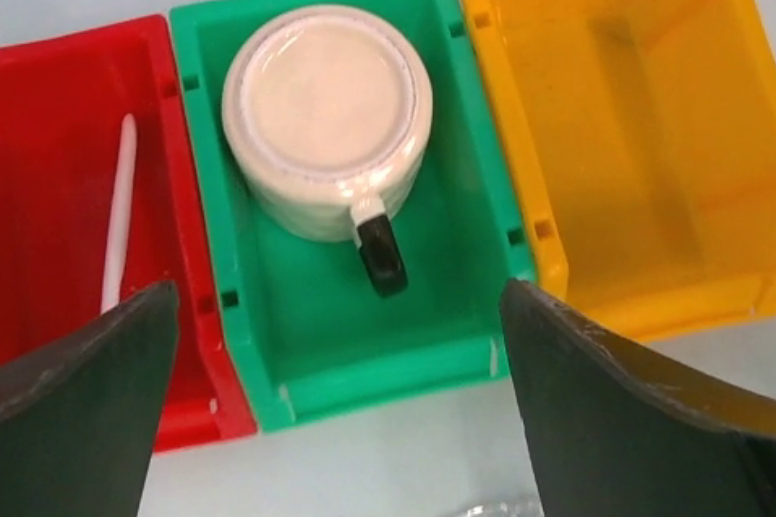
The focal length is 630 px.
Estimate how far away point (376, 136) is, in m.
0.25
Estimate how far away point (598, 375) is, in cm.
9.0
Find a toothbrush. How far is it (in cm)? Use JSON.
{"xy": [119, 216], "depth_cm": 30.3}
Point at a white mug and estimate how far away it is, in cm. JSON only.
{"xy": [328, 112], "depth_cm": 25.1}
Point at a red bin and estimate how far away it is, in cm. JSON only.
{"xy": [0, 135], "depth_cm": 32.2}
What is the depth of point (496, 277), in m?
0.26
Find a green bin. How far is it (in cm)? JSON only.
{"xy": [308, 329], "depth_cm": 31.6}
